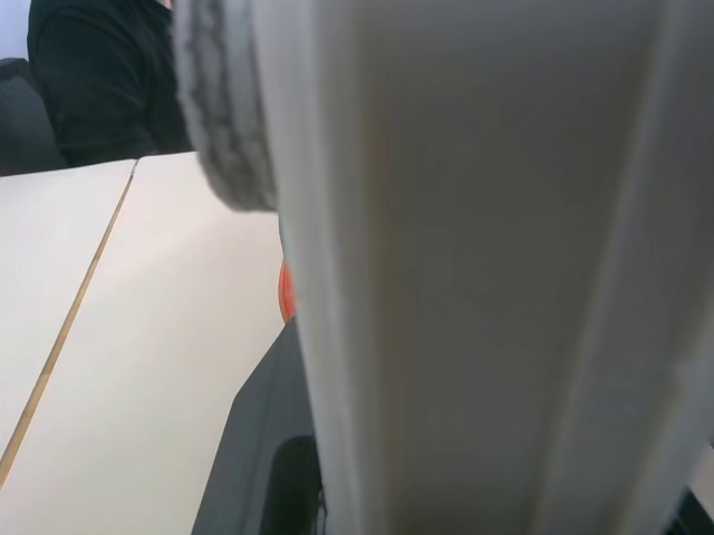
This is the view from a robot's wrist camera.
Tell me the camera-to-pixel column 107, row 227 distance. The depth is 432 millimeters.
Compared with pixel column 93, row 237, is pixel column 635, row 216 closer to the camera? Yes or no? yes
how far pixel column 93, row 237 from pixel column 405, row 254 ~454 millimeters
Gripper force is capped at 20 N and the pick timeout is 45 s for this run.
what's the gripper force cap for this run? The gripper force cap is 20 N.
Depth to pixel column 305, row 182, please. 42 millimeters.
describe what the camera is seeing A blurry pale grey ridged object fills most of the view, with a white tabletop, a bit of something red-orange, a dark grey part below and a person in a dark top behind.
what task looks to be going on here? Unclear, view mostly blocked
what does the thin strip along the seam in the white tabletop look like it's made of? It looks like wood or a wood-coloured edging.
